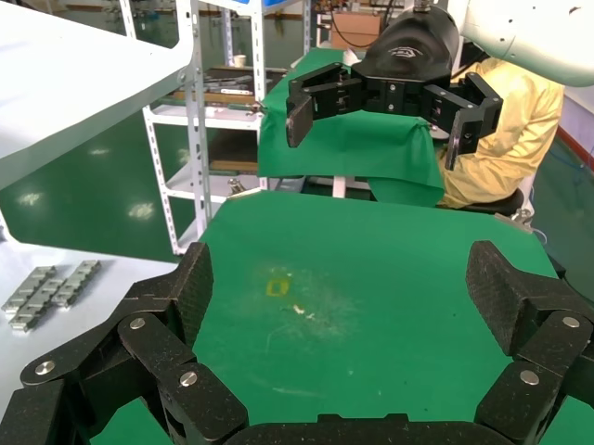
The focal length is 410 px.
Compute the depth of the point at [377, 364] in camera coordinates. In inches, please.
19.3 in
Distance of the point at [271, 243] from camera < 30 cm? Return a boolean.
false
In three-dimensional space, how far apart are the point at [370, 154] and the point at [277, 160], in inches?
13.6 in
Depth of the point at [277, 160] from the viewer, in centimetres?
151.0 cm
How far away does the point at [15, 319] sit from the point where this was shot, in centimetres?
67.5 cm
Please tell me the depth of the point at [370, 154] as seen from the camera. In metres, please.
1.445 m
